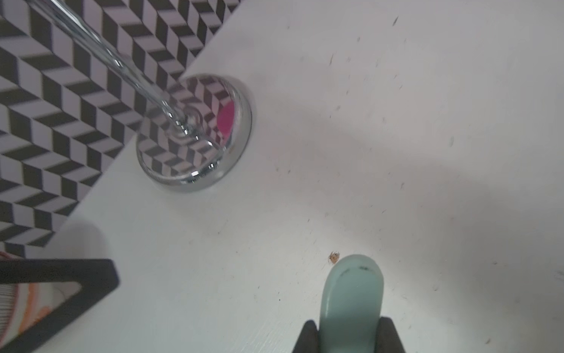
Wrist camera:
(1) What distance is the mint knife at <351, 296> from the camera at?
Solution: The depth is 0.082 meters.
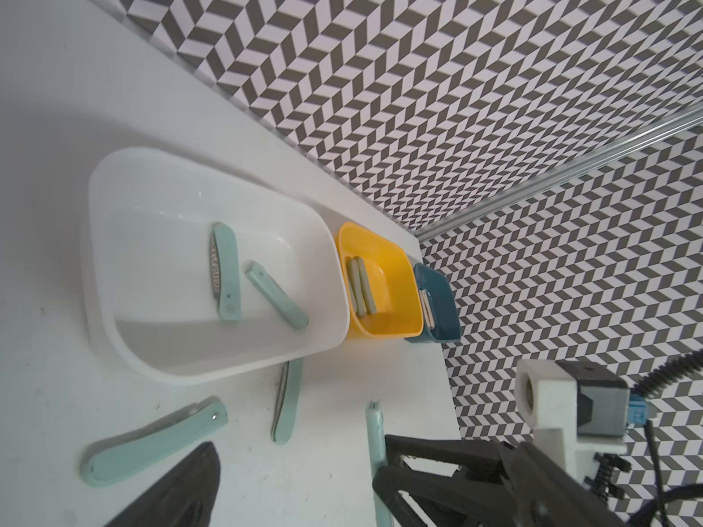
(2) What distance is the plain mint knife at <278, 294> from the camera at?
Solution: The depth is 0.369 meters.
